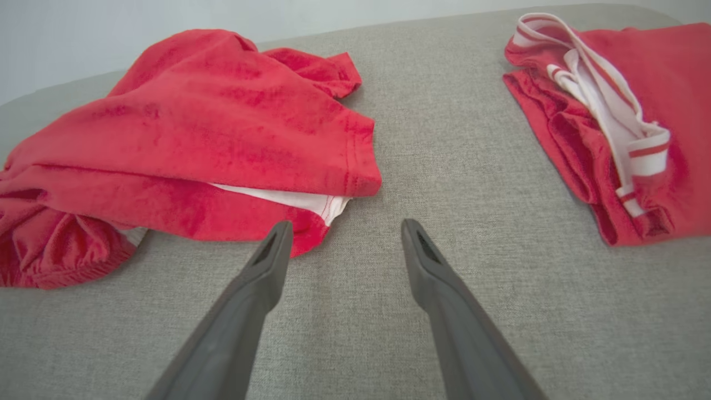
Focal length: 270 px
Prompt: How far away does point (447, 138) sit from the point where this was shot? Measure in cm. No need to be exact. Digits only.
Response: 19

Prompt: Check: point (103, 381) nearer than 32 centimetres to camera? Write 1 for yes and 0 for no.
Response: 1

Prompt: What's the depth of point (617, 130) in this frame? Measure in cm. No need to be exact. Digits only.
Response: 14

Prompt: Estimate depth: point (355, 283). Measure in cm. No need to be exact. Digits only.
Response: 15

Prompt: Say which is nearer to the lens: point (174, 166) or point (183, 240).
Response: point (174, 166)

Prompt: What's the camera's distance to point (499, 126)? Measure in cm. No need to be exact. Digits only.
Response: 19

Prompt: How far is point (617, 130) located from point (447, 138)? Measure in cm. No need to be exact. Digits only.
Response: 9

